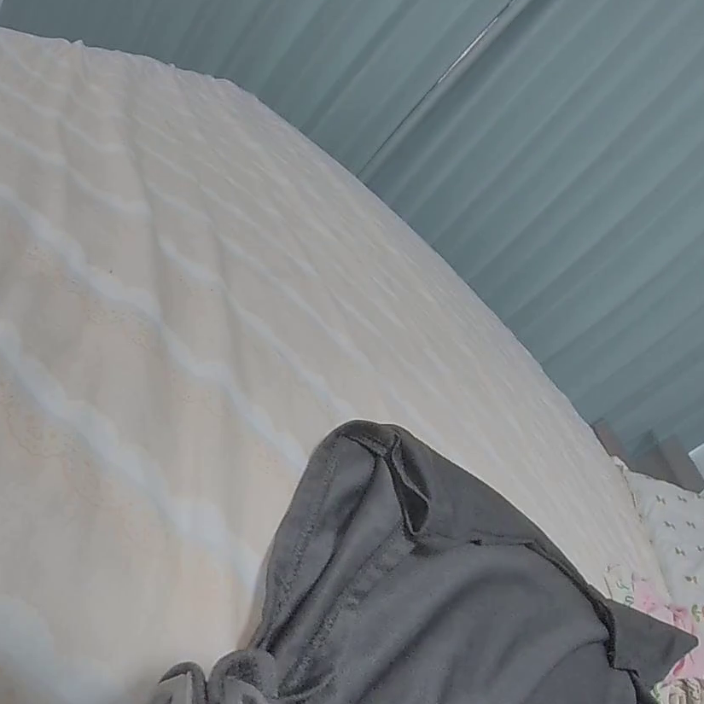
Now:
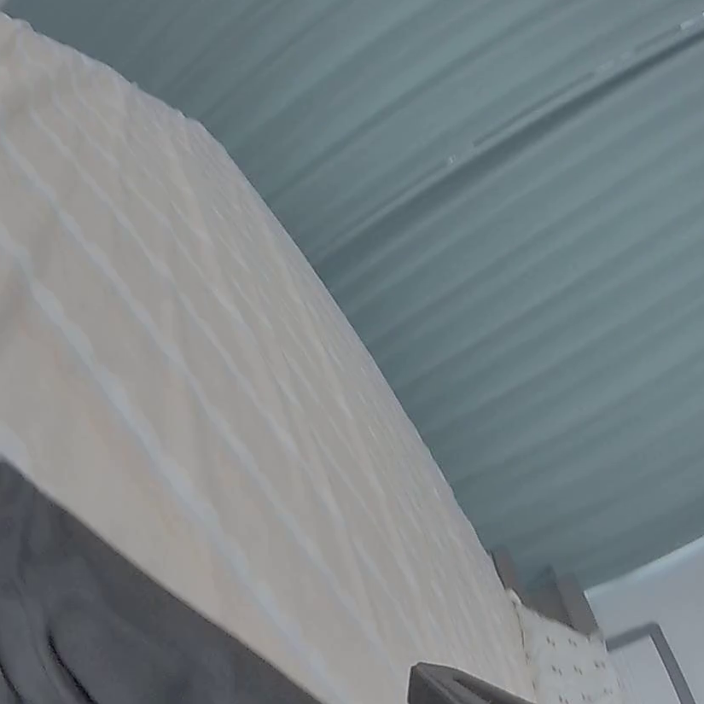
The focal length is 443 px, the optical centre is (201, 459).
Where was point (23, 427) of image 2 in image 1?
[256, 313]
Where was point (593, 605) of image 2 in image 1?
[697, 464]
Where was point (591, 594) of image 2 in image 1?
[694, 454]
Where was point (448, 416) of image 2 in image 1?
[521, 300]
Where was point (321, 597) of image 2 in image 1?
[445, 419]
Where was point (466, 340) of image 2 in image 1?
[521, 222]
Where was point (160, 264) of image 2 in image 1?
[269, 210]
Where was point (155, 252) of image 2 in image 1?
[262, 202]
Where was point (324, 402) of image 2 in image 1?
[409, 294]
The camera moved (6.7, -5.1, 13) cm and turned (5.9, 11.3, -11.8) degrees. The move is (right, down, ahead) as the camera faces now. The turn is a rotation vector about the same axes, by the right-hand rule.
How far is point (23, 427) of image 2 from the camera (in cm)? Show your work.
Match in image 1: (256, 313)
Lens distortion: too large to triangulate
Depth ≈ 17.1 cm
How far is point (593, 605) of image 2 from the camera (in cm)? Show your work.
Match in image 1: (697, 464)
Lens distortion: too large to triangulate
Depth ≈ 130.7 cm
